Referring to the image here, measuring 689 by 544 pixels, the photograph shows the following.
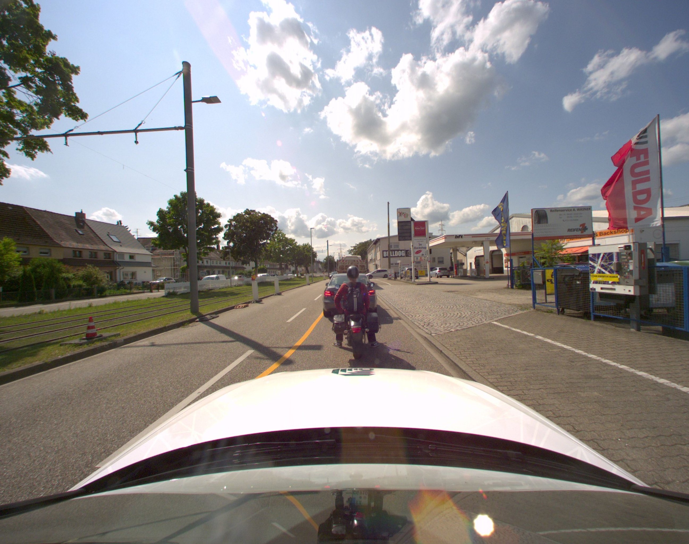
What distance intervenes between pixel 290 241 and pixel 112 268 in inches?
1203

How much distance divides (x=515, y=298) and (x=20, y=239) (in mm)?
44038

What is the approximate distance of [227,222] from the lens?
4106 cm

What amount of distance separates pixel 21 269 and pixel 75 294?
553cm

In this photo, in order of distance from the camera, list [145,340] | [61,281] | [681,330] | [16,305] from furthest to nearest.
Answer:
1. [61,281]
2. [16,305]
3. [145,340]
4. [681,330]

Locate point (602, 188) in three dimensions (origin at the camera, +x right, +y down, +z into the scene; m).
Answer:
(9.29, -2.97, 9.47)

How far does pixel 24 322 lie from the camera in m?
10.2

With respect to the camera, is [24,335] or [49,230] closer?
[24,335]

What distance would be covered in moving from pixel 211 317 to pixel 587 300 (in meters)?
11.7

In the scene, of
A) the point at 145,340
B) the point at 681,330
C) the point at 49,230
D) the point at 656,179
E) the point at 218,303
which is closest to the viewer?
the point at 681,330

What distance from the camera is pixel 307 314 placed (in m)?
9.34

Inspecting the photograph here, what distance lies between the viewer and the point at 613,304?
19.2 feet

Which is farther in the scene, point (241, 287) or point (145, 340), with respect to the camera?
point (241, 287)

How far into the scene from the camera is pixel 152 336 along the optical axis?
7102mm

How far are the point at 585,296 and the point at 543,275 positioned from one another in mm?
1199

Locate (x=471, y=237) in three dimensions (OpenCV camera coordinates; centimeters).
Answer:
(1347, -354, 2831)

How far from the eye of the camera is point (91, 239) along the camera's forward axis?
3509 centimetres

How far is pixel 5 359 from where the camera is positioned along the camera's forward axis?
5.20 meters

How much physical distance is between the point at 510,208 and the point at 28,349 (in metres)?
21.3

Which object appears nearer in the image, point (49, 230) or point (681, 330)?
point (681, 330)

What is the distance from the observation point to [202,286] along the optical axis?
25834 millimetres

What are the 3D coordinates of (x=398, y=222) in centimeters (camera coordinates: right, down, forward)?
(487, -468, 2571)

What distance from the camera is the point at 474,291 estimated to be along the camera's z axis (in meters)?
14.8
